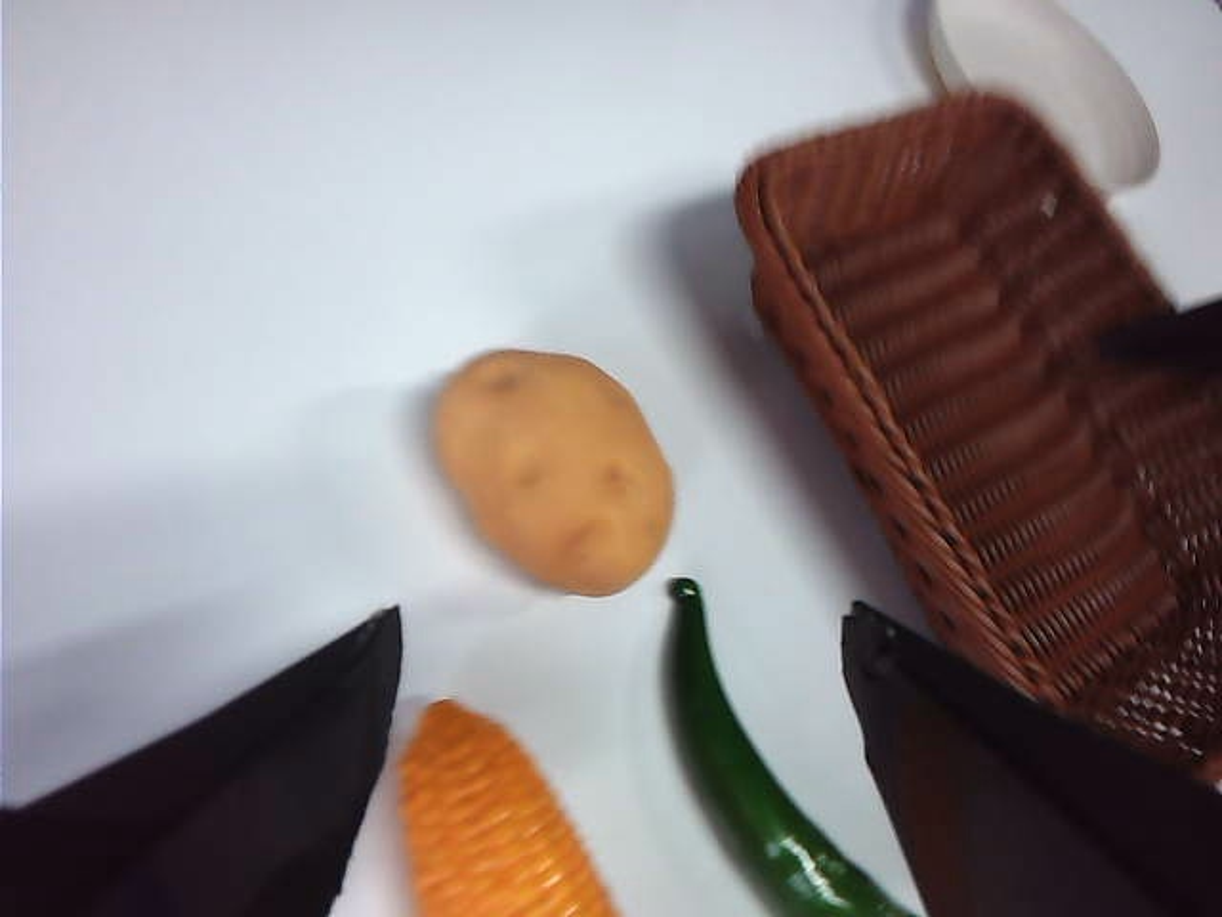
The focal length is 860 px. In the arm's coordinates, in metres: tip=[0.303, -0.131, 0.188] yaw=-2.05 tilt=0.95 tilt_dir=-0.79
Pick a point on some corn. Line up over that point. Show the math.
Corn: pixel (497, 820)
Going straight down, the gripper lands at: (449, 777)
Gap right in the image ≈ 0.012 m
Gap up in the image ≈ -0.011 m
Image right, in the arm's axes = (cos(yaw), sin(yaw)) = (cos(-2.05), sin(-2.05)) = (-0.461, -0.887)
Image up, in the arm's axes = (-sin(yaw), cos(yaw)) = (0.887, -0.461)
Move = gap right × image right + gap up × image up = 0.012 × (-0.461, -0.887) + (-0.011) × (0.887, -0.461) = (-0.015, -0.006) m
Target = tip + move = (0.303, -0.131) + (-0.015, -0.006) = (0.288, -0.137) m
Distance to move = √((-0.015)² + (-0.006)²) = 0.016 m
Lined up before moving (within 0.02 m)? 0.016 < 0.02, so yes
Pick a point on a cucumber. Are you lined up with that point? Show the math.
Cucumber: pixel (745, 784)
Going straight down, the gripper lands at: (449, 777)
Gap right in the image ≈ 0.102 m
Gap up in the image ≈ 0.008 m
Image right, in the arm's axes = (cos(yaw), sin(yaw)) = (cos(-2.05), sin(-2.05)) = (-0.461, -0.887)
Image up, in the arm's axes = (-sin(yaw), cos(yaw)) = (0.887, -0.461)
Move = gap right × image right + gap up × image up = 0.102 × (-0.461, -0.887) + 0.008 × (0.887, -0.461) = (-0.040, -0.094) m
Target = tip + move = (0.303, -0.131) + (-0.040, -0.094) = (0.263, -0.225) m
Distance to move = √((-0.040)² + (-0.094)²) = 0.102 m
Lined up (within 0.02 m)? 0.102 ≥ 0.02, so no
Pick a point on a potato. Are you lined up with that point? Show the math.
Potato: pixel (554, 469)
Going straight down, the gripper lands at: (449, 777)
Gap right in the image ≈ 0.019 m
Gap up in the image ≈ 0.085 m
Image right, in the arm's axes = (cos(yaw), sin(yaw)) = (cos(-2.05), sin(-2.05)) = (-0.461, -0.887)
Image up, in the arm's axes = (-sin(yaw), cos(yaw)) = (0.887, -0.461)
Move = gap right × image right + gap up × image up = 0.019 × (-0.461, -0.887) + 0.085 × (0.887, -0.461) = (0.067, -0.056) m
Target = tip + move = (0.303, -0.131) + (0.067, -0.056) = (0.370, -0.187) m
Distance to move = √(0.067² + (-0.056)²) = 0.087 m
Lined up (within 0.02 m)? 0.087 ≥ 0.02, so no
